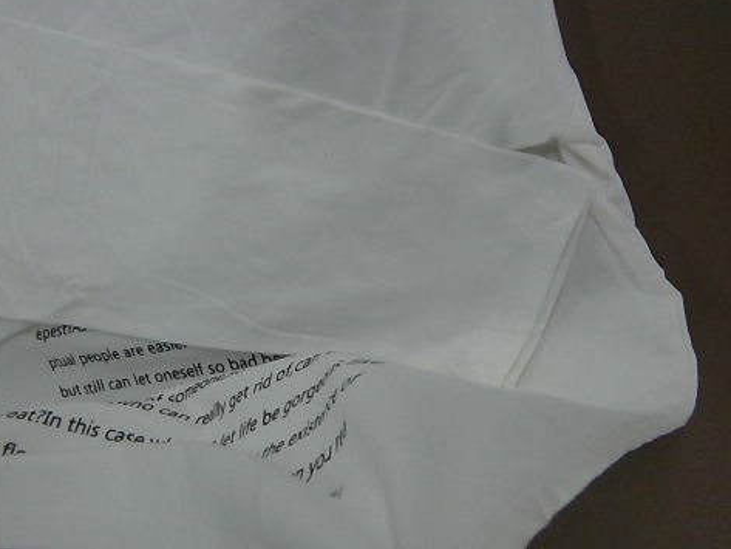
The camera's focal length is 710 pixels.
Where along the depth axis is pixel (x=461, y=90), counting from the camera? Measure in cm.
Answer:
Looks like 35.8 cm.
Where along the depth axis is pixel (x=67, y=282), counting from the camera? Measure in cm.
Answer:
Looks like 48.6 cm.
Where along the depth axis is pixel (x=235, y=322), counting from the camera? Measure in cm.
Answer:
Looks like 44.0 cm.
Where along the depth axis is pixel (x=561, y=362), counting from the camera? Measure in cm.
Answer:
Looks like 36.5 cm.
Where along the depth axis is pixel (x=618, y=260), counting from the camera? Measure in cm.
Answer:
Looks like 34.9 cm.
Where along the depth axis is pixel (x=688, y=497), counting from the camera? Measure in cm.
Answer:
Looks like 36.3 cm.
